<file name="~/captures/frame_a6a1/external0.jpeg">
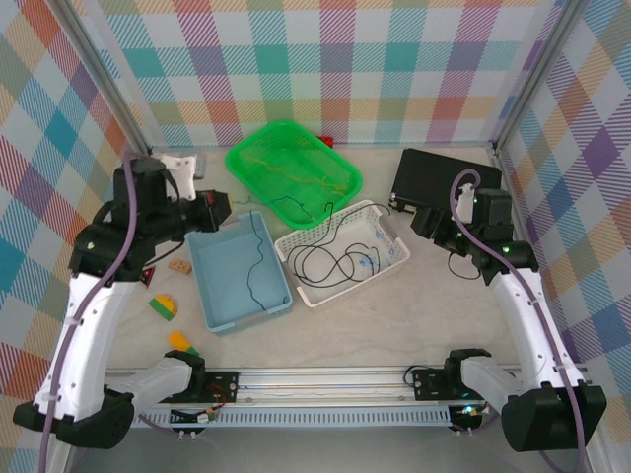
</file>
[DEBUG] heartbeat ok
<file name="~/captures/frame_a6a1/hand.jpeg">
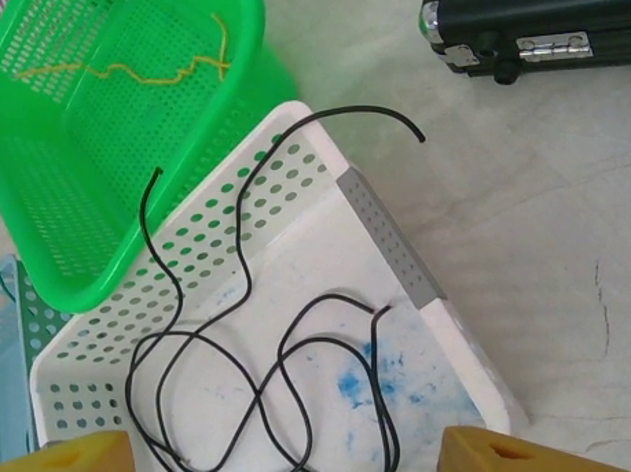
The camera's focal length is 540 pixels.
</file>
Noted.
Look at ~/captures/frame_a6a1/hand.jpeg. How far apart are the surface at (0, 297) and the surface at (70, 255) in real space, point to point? 16.3cm
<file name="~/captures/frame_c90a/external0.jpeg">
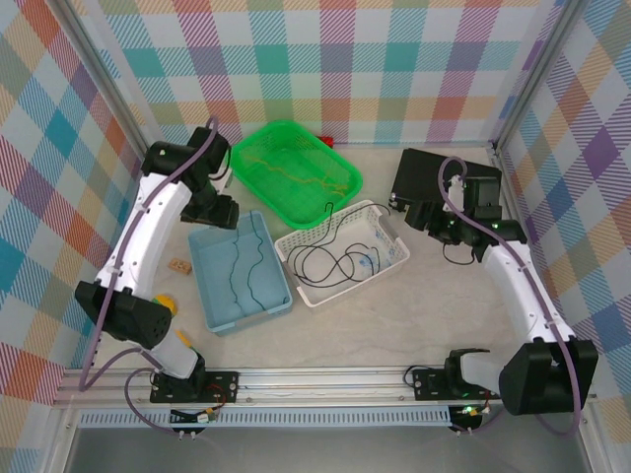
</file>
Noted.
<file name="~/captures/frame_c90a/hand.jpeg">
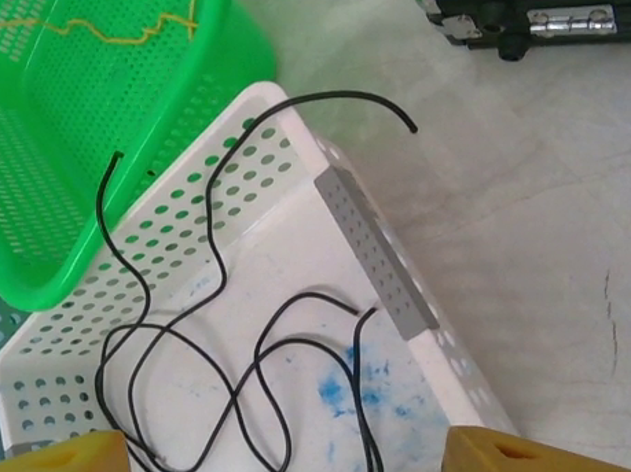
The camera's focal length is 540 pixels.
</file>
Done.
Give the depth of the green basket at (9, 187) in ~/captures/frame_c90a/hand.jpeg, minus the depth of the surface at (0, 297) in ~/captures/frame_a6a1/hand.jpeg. -9.6cm
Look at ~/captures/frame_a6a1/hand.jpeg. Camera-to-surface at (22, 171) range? 49.3cm
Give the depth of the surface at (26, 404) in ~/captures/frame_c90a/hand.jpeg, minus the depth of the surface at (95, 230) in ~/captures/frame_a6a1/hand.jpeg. -10.7cm
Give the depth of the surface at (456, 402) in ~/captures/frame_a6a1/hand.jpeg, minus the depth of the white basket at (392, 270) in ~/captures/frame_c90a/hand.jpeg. 8.4cm
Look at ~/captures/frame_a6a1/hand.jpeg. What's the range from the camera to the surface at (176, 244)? 35.5cm
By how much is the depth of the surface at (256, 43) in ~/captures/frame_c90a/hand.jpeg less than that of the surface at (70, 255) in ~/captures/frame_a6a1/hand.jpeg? 7.9cm
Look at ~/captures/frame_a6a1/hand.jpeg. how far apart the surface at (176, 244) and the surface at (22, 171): 24.0cm
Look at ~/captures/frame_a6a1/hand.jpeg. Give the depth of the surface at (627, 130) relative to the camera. 28.3cm
